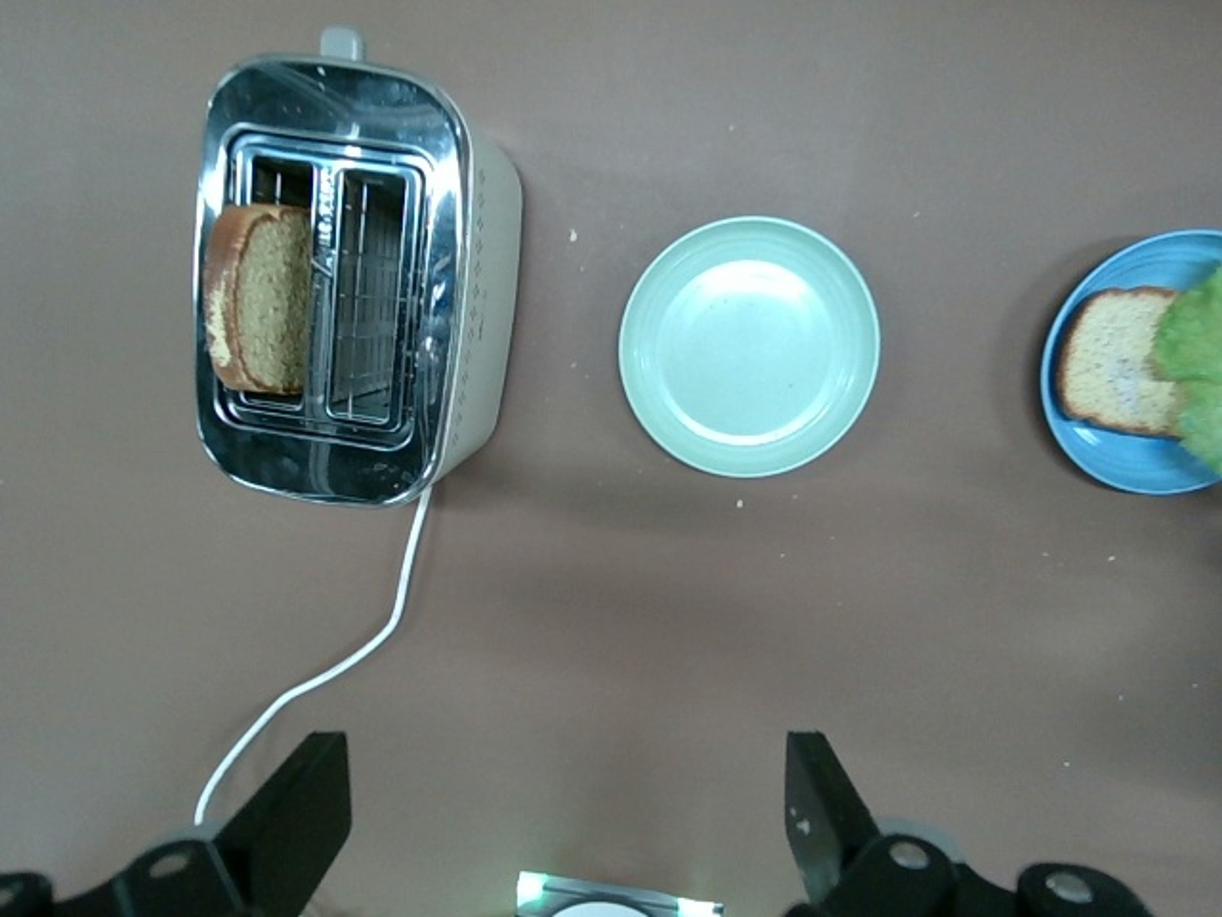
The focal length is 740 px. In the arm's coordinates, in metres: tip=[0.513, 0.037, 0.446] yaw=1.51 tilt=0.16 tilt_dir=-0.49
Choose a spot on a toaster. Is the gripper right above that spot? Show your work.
Toaster: at (337, 134)
Where the gripper would land: (640, 419)
Error right in the picture ≈ -0.155 m
Error up in the picture ≈ 0.184 m
Picture right, in the arm's axes = (cos(yaw), sin(yaw)) = (cos(1.51), sin(1.51)) = (0.061, 0.998)
Picture up, in the arm's axes = (-sin(yaw), cos(yaw)) = (-0.998, 0.061)
Move = error right · picture right + error up · picture up = -0.155 · (0.061, 0.998) + 0.184 · (-0.998, 0.061) = (-0.193, -0.143) m
Goal = tip + move = (0.513, 0.037) + (-0.193, -0.143) = (0.320, -0.106) m
Distance to move = √((-0.193)² + (-0.143)²) = 0.240 m
Lined up (within 0.02 m)? 0.240 ≥ 0.02, so no
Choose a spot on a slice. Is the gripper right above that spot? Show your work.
Slice: at (256, 258)
Where the gripper would land: (640, 419)
Error right in the picture ≈ -0.196 m
Error up in the picture ≈ 0.119 m
Picture right, in the arm's axes = (cos(yaw), sin(yaw)) = (cos(1.51), sin(1.51)) = (0.061, 0.998)
Picture up, in the arm's axes = (-sin(yaw), cos(yaw)) = (-0.998, 0.061)
Move = error right · picture right + error up · picture up = -0.196 · (0.061, 0.998) + 0.119 · (-0.998, 0.061) = (-0.131, -0.188) m
Goal = tip + move = (0.513, 0.037) + (-0.131, -0.188) = (0.382, -0.151) m
Distance to move = √((-0.131)² + (-0.188)²) = 0.229 m
Lined up (within 0.02 m)? 0.229 ≥ 0.02, so no
